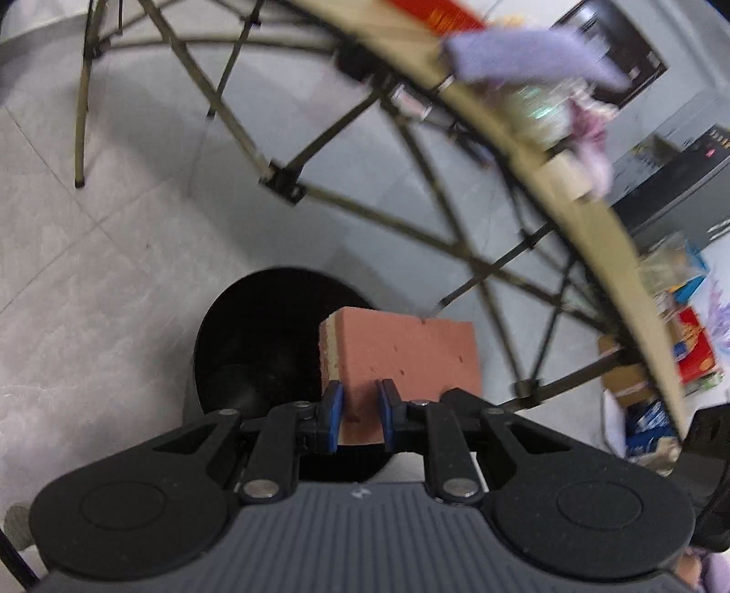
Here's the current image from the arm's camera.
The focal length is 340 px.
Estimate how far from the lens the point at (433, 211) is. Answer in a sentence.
From the lens, the point at (433, 211) is about 109.7 cm away.
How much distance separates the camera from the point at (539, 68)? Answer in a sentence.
The photo places the point at (539, 68) at a depth of 17.3 cm.
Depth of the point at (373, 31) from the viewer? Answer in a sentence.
The scene depth at the point at (373, 31) is 17.2 cm.
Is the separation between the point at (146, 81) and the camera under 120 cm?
Yes
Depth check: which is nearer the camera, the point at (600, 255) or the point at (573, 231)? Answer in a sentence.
The point at (600, 255) and the point at (573, 231) differ in depth, and the closer of them is the point at (573, 231).
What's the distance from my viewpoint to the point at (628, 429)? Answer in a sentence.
Seen from the camera, the point at (628, 429) lies at a depth of 133.9 cm.
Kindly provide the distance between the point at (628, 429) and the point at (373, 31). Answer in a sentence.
The real-world distance between the point at (628, 429) and the point at (373, 31) is approximately 204.6 cm.
